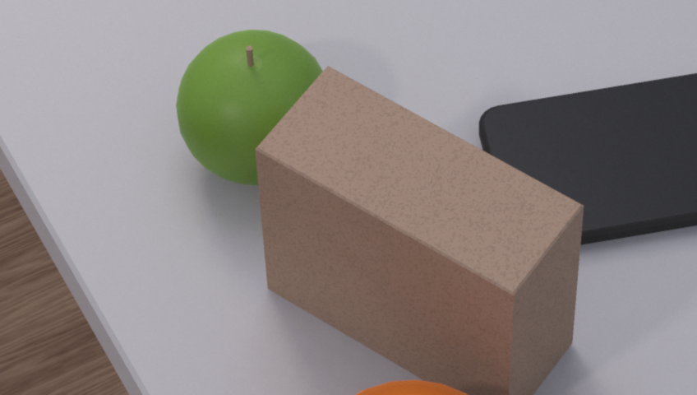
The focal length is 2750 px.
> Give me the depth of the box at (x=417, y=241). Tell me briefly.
I'd say 0.98 metres.
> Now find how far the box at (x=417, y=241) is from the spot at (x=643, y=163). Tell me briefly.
About 0.16 metres, straight-line.
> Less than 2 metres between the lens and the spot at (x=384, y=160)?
yes
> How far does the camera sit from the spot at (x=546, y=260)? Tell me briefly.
Depth: 0.98 metres.
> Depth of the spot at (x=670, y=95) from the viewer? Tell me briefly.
I'd estimate 1.12 metres.
